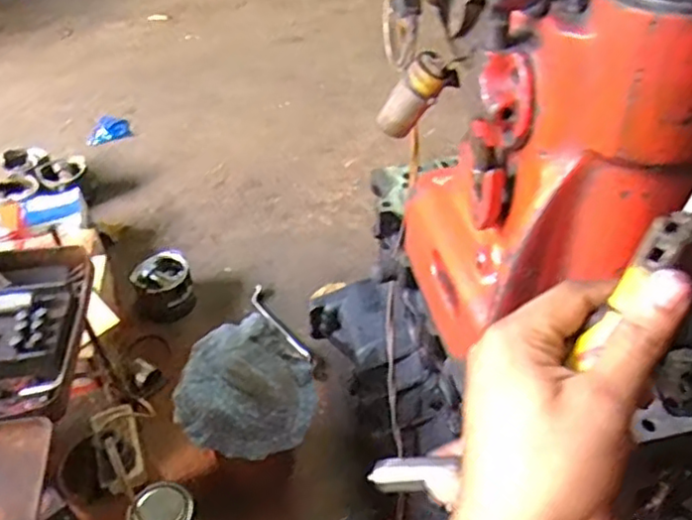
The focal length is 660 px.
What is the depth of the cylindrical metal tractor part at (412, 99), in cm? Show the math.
Edges: (379, 128), (448, 63)
Physical size ≈ 8.4 cm
Size in pixels = sqrt((448 - 379)^2 + (128 - 63)^2) = 95 px
Depth = focal length * physical size / size in pixels = 660 * 8.4 / 95 = 58.4 cm
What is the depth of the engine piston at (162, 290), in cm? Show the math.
Edges: (155, 253), (171, 322)
Physical size ≈ 12.1 cm
Size in pixels = sqrt((171 - 155)^2 + (322 - 253)^2) = 71 px
Depth = focal length * physical size / size in pixels = 660 * 12.1 / 71 = 112.5 cm
